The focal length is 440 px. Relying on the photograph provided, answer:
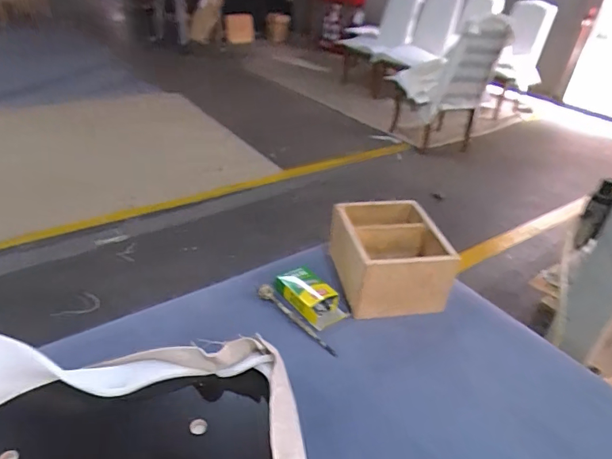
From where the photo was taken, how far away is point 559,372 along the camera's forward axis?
29.45 inches

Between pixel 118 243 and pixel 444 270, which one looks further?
pixel 118 243

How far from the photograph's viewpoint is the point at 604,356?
1555 mm

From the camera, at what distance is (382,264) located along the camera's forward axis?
2.563 feet

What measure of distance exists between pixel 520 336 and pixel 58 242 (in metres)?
2.134

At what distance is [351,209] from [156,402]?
1.771 ft

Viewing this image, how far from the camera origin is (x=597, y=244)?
117.4 centimetres

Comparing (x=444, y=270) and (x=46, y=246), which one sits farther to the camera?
(x=46, y=246)

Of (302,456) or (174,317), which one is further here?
(174,317)

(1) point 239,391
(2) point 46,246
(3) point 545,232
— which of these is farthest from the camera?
(3) point 545,232

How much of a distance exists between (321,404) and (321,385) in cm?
3.3

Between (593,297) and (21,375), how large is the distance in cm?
137.1

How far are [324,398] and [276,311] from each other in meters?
0.205

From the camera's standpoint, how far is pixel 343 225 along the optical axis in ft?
2.937

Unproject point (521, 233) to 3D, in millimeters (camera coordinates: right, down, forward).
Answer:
(1271, 26, 2576)

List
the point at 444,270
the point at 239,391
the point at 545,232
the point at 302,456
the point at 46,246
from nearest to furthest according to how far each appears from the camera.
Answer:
the point at 302,456, the point at 239,391, the point at 444,270, the point at 46,246, the point at 545,232

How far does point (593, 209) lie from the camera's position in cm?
115.0

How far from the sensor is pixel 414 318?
2.727 feet

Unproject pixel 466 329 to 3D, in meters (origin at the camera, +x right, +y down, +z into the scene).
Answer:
(0.298, 0.187, 0.813)

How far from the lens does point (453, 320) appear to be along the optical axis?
0.834 m

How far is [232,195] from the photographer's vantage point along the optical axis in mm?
2772

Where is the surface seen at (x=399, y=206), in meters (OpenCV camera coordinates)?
(0.204, -0.051, 0.952)

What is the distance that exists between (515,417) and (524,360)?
0.114 m
